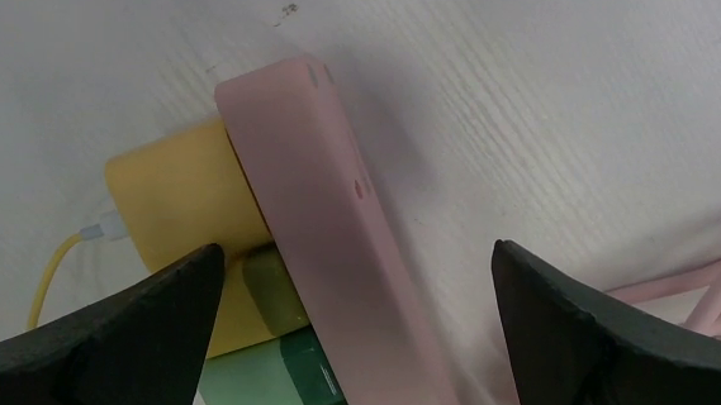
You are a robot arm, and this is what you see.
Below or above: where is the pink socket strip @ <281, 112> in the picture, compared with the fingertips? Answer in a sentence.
In the picture, the pink socket strip @ <281, 112> is above the fingertips.
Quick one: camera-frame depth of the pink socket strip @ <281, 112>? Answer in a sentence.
The distance from the camera to the pink socket strip @ <281, 112> comes out to 5 inches.
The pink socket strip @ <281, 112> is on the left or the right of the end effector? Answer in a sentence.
Aligning the TCP with the pink socket strip @ <281, 112> requires a shift to the left.
